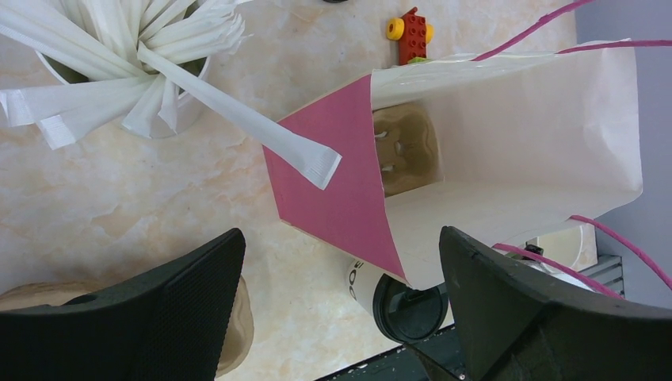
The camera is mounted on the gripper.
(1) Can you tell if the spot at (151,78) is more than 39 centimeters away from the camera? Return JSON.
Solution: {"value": false}
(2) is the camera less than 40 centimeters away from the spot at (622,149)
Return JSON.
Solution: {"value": true}
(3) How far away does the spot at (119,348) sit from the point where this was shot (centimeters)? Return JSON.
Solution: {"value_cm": 6.5}
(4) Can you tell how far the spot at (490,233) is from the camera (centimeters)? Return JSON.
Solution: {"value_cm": 23.2}
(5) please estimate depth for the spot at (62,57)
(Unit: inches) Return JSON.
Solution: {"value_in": 8.2}
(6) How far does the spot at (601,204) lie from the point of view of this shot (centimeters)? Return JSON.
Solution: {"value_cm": 24.5}
